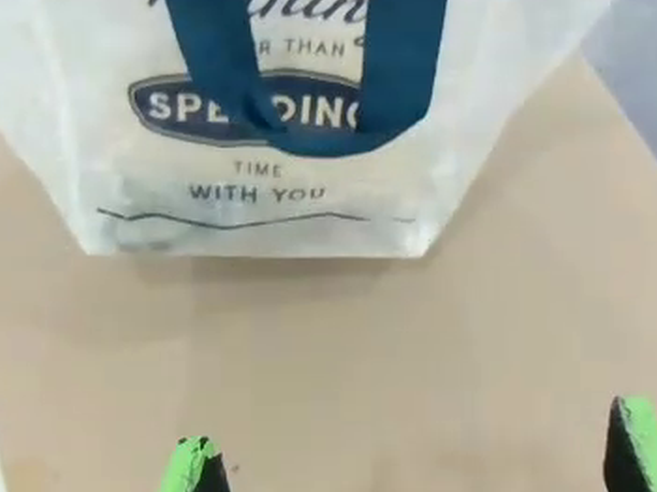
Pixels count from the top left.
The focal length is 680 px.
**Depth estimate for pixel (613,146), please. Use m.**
0.526 m.

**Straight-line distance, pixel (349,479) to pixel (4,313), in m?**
0.332 m.

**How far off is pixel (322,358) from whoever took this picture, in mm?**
495 mm.

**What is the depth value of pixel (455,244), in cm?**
51.4 cm.

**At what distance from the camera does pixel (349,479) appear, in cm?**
45.7 cm.

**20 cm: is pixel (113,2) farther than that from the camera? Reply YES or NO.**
YES.

